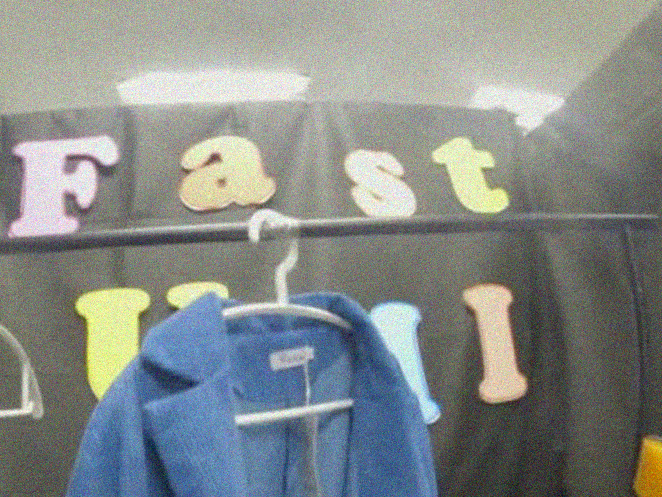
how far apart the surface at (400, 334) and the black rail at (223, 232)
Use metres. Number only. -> 0.73
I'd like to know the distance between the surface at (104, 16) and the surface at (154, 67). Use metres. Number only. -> 0.51
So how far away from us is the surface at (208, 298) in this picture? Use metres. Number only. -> 0.40
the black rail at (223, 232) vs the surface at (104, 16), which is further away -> surface at (104, 16)
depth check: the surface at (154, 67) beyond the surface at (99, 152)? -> Yep
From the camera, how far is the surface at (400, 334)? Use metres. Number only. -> 1.15
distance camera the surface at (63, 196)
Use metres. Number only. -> 1.25
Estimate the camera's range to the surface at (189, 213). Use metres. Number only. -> 1.30
